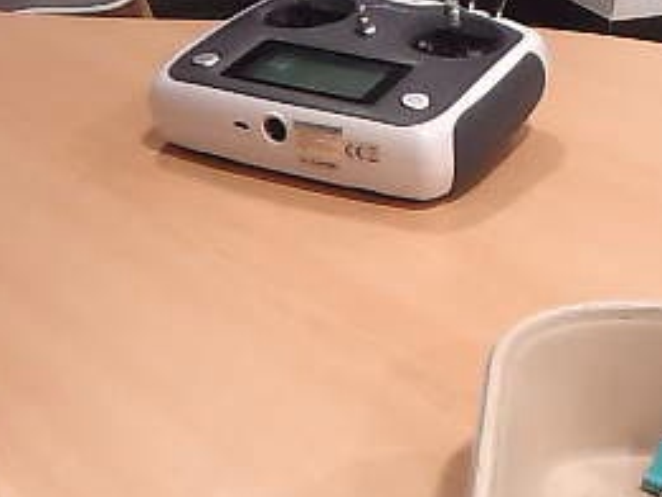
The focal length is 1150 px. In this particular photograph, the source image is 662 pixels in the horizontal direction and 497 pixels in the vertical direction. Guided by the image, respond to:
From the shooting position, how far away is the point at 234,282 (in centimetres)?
47.7

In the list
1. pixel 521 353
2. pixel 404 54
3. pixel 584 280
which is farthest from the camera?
pixel 404 54

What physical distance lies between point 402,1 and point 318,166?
0.137 m

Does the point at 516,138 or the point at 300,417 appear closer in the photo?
the point at 300,417

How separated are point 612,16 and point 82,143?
2817mm

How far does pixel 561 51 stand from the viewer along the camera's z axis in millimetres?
760

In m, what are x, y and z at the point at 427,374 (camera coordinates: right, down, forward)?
(0.034, 0.045, 0.411)

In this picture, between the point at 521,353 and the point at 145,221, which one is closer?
the point at 521,353

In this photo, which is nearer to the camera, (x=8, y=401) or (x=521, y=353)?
(x=521, y=353)

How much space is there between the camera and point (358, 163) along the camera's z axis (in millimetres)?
539

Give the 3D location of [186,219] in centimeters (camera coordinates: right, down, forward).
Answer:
(-6.4, -1.3, 53.4)

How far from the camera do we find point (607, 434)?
14.23 inches

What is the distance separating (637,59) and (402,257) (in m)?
0.324

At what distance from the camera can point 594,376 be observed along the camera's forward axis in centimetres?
35.4

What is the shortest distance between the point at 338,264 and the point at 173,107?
5.75 inches

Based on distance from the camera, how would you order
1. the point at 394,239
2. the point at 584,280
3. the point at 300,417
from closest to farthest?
the point at 300,417 < the point at 584,280 < the point at 394,239

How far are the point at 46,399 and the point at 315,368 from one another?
9.2 cm

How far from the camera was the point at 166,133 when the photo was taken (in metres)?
0.600

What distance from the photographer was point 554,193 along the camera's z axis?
21.84 inches

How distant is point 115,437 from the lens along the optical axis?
384 millimetres

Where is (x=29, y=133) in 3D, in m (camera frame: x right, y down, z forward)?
(-0.155, -0.059, 0.632)

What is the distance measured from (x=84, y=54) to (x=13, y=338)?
350 mm

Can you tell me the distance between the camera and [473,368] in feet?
1.359
